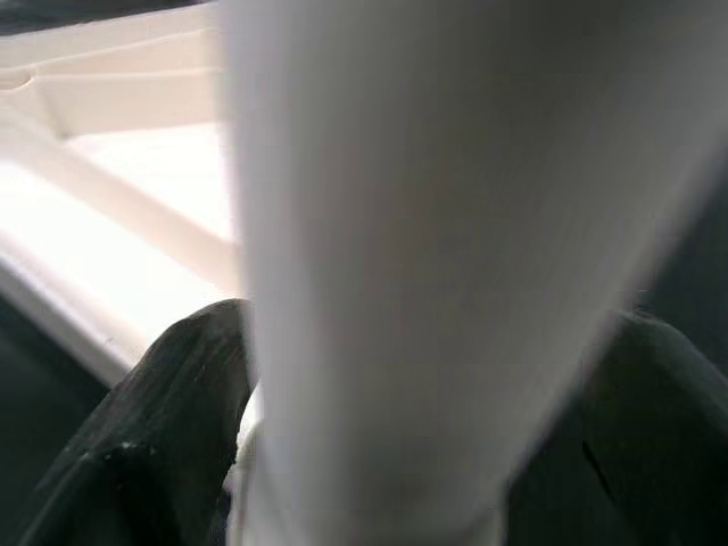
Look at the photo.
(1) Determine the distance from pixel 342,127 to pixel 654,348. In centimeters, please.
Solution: Looks like 5.9 cm.
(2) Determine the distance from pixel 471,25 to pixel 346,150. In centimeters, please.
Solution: Looks like 1.8 cm.
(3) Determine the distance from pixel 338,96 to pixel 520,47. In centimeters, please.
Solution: Looks like 2.1 cm.
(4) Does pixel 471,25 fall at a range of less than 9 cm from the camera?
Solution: yes
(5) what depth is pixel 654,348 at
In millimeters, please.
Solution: Pixel 654,348 sits about 71 mm away.
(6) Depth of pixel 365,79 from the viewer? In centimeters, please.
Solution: I'd say 4.6 cm.
